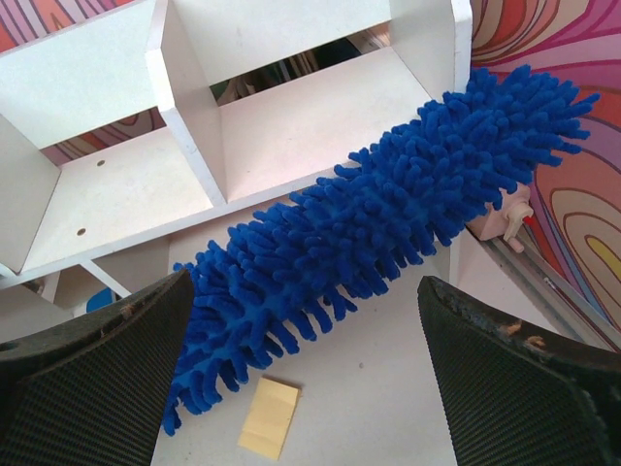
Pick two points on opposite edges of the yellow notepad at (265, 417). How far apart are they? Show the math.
Physical size ≈ 4.8 cm
Edges: (249, 412), (288, 425)
Size in pixels = sqrt((288 - 249)^2 + (425 - 412)^2) = 41 px
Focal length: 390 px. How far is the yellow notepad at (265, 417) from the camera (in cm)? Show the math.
Depth = focal length * physical size / size in pixels = 390 * 4.8 / 41 = 45.7 cm
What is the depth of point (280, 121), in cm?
34.8
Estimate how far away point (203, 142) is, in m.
0.283
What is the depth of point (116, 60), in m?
0.332
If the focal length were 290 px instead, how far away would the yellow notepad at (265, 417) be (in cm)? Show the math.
Depth = focal length * physical size / size in pixels = 290 * 4.8 / 41 = 34.0 cm
